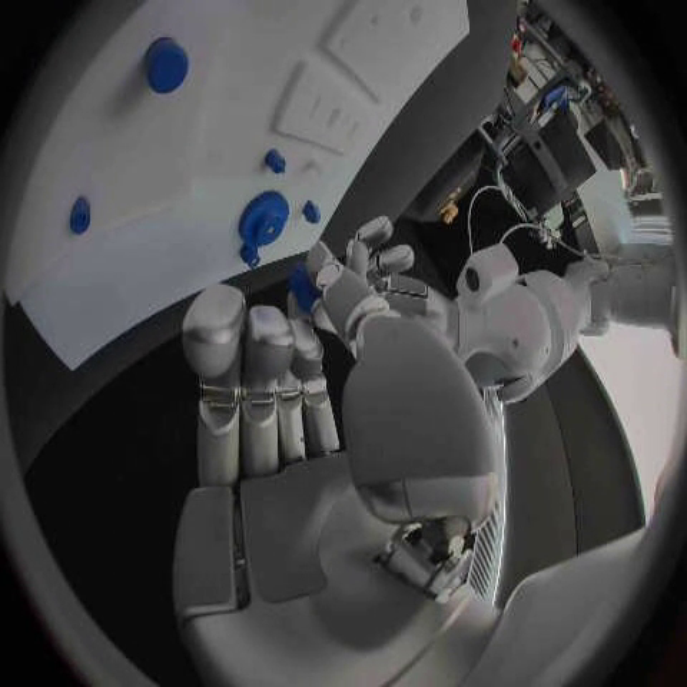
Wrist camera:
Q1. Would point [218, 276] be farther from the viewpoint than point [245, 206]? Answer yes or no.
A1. Yes.

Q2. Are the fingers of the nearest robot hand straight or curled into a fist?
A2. The fingers of the nearest hand are mostly extended rather than curled into a fist.

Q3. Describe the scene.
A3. A wide fisheye view shows a grey robot hand in the foreground, with another robot hand and arm reaching in from the right. At the upper left is a white surface with several blue parts on it. Cables and assorted equipment clutter the background at the upper right.

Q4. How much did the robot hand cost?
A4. The photo can't tell how much the robot hand cost.

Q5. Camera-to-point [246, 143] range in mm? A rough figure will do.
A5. 110 mm.

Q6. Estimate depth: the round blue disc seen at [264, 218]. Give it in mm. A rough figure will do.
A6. 176 mm.

